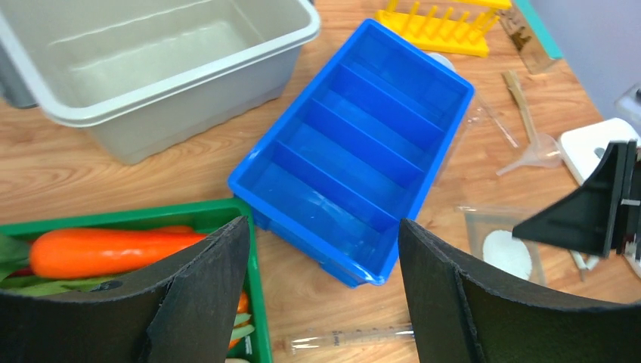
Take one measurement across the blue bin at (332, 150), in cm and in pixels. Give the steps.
Real size ≈ 19.6 cm
Edge pixels: (291, 105), (425, 195)
Size in the image = sqrt((425 - 291)^2 + (195 - 105)^2) = 161 px
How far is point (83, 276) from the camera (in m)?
0.291
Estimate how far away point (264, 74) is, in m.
0.395
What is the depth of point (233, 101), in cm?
41.0
